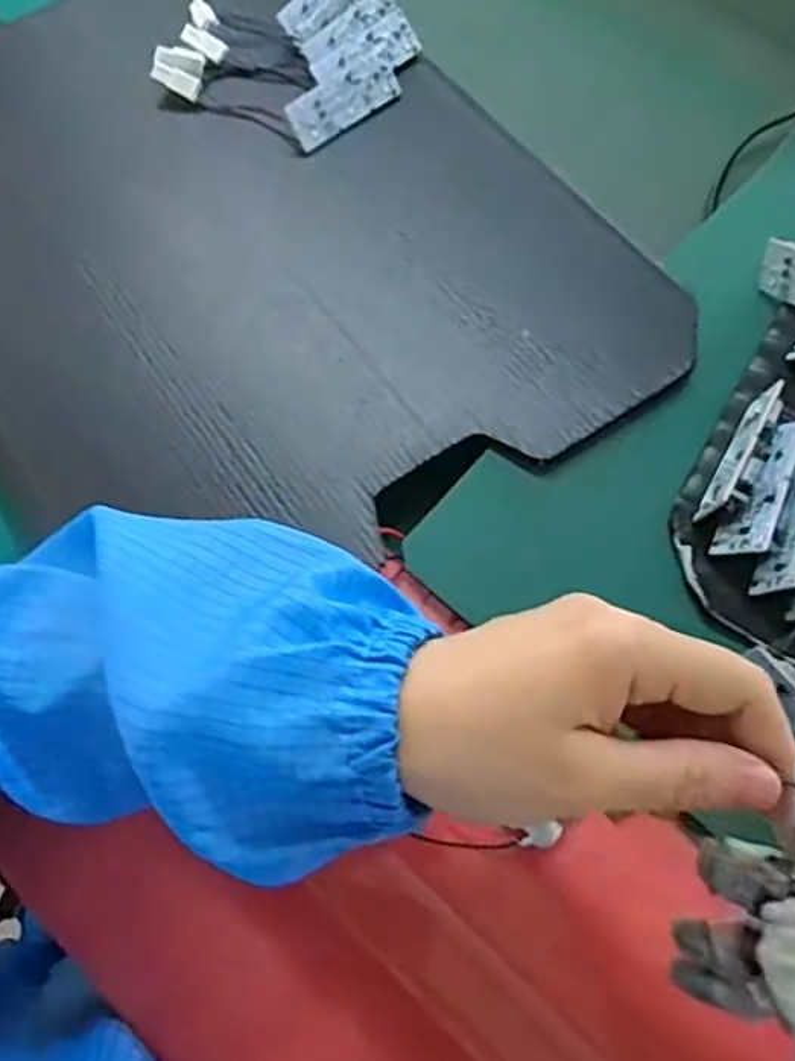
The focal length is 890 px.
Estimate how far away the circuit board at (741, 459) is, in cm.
36.6
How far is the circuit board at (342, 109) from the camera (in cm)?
46.6
